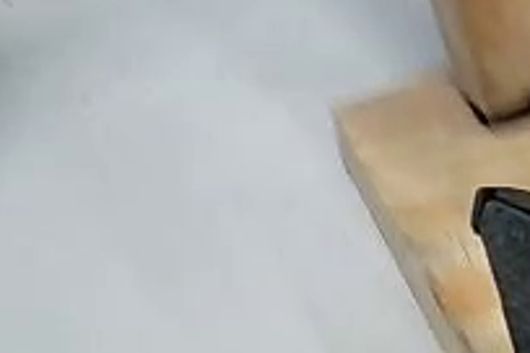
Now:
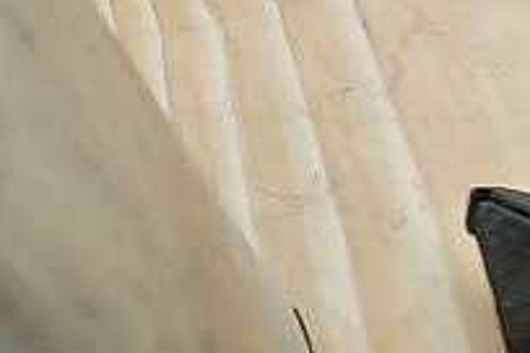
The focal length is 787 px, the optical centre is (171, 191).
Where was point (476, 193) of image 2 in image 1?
on the gripper
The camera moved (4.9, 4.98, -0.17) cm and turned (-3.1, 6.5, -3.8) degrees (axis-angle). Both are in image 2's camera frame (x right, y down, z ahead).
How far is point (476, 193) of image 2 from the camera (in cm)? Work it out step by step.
Match in image 1: it moves with the camera, so can't triangulate
Depth by eye ≈ 9.2 cm
